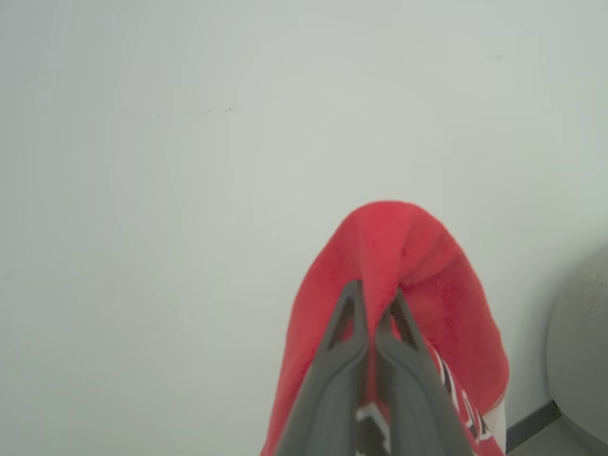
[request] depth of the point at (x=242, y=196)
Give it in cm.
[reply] 37.8 centimeters
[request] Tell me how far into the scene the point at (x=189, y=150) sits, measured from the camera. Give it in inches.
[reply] 14.1 inches
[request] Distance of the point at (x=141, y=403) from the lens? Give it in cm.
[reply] 38.9 centimeters
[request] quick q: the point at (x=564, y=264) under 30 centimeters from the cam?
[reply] no
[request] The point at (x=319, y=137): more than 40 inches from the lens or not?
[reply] no
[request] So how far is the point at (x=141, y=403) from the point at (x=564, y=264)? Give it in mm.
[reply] 559 millimeters
